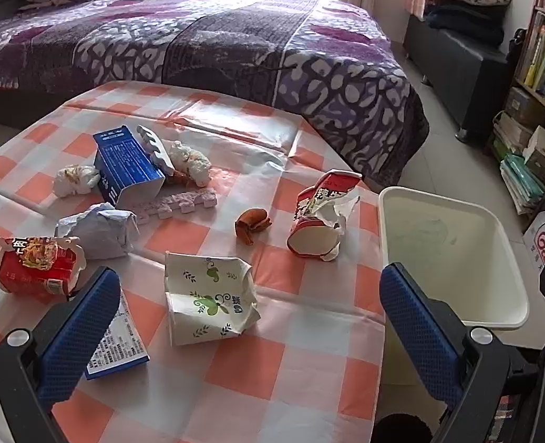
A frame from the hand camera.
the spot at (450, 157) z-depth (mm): 1104
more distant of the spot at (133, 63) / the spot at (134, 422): spot at (133, 63)
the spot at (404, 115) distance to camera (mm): 624
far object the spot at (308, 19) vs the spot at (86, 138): spot at (308, 19)
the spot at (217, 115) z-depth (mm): 542
